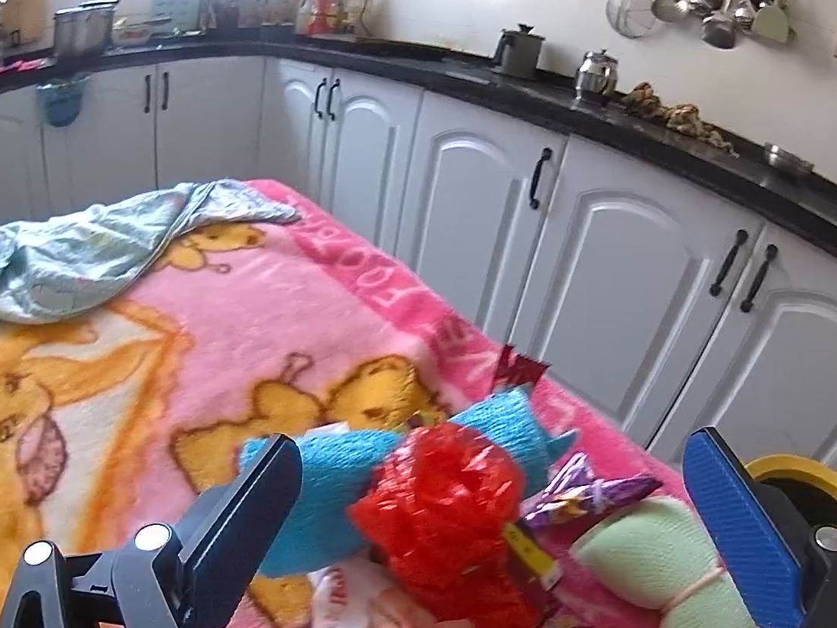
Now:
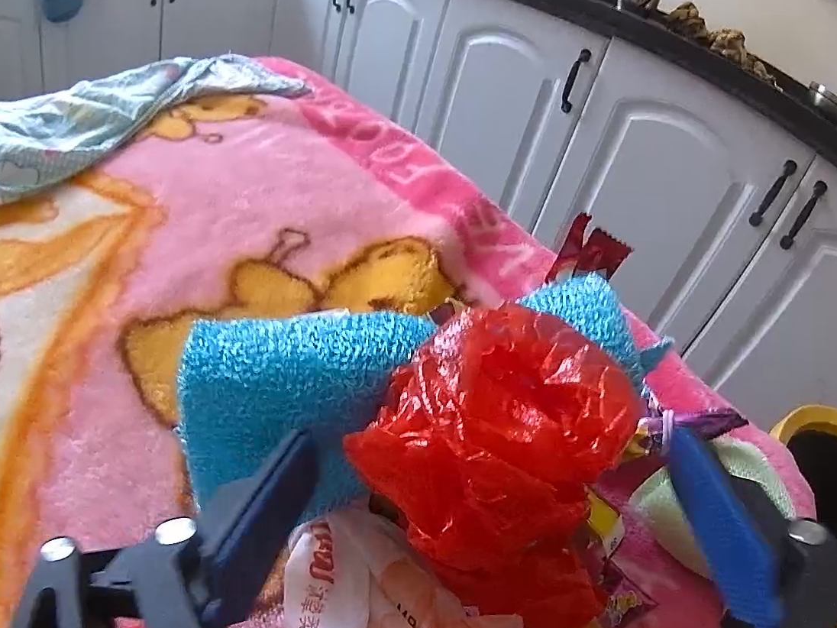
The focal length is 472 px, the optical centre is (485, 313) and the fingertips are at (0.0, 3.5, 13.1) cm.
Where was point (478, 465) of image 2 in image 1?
[422, 518]
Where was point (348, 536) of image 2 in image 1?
[355, 576]
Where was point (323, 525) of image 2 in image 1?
[338, 569]
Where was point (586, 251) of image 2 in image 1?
[513, 371]
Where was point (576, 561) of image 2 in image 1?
[509, 587]
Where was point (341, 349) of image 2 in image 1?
[343, 455]
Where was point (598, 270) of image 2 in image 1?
[522, 384]
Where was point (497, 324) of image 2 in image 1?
[436, 436]
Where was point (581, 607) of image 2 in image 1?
[516, 619]
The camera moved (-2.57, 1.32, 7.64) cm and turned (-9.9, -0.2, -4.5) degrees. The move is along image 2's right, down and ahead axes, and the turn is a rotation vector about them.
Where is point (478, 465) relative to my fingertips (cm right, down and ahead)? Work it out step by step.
Match in image 1: (422, 518)
Lens distortion: too large to triangulate
Depth ≈ 9.0 cm
Right of the camera = (x - centre x) * depth / focal length = (478 - 485) * 9.0 / 472 = -0.1 cm
Down from the camera = (y - centre y) * depth / focal length = (465 - 313) * 9.0 / 472 = 2.9 cm
From the fingertips = (right, down, depth) - fingertips = (-0.1, 2.9, 9.0) - (0.0, 3.5, 13.1) = (-0.1, -0.6, -4.1) cm
Between the fingers? maybe
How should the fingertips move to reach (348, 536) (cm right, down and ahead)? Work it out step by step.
Match in image 1: (355, 576)
Lens distortion: too large to triangulate
Depth ≈ 13.4 cm
Right of the camera ≈ -4.4 cm
Down from the camera ≈ 7.1 cm
From the fingertips = (right, down, depth) - fingertips = (-4.4, 7.1, 13.4) - (0.0, 3.5, 13.1) = (-4.4, 3.6, 0.3) cm
Between the fingers? no
